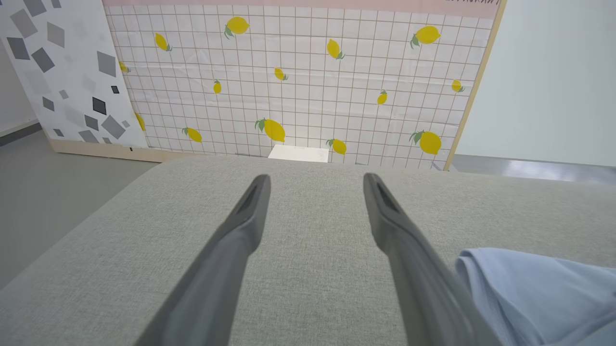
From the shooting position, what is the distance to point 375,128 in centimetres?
86.5

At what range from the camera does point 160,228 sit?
0.269 meters

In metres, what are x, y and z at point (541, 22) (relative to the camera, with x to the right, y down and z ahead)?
(0.835, -0.502, 0.776)

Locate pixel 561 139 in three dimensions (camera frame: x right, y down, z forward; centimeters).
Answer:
(112.3, -10.8, 97.1)

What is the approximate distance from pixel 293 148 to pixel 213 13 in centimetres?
52.0

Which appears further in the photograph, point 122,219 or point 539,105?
point 539,105

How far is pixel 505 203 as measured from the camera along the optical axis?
315 mm

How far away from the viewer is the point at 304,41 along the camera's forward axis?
0.743 meters

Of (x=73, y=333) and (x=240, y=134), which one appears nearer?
(x=73, y=333)

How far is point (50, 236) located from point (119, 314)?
0.886 metres

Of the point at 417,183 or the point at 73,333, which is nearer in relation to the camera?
the point at 73,333

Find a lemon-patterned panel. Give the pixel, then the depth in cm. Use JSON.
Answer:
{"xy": [308, 81], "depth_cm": 80.8}

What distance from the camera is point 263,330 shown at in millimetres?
177

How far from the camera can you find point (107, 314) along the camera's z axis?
18.3 centimetres

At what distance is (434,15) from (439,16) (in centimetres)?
1.4

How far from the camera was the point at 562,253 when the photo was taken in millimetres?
235

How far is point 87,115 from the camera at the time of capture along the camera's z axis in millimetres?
1002

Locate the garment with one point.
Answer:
(539, 293)

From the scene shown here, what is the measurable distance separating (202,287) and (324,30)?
2.636ft
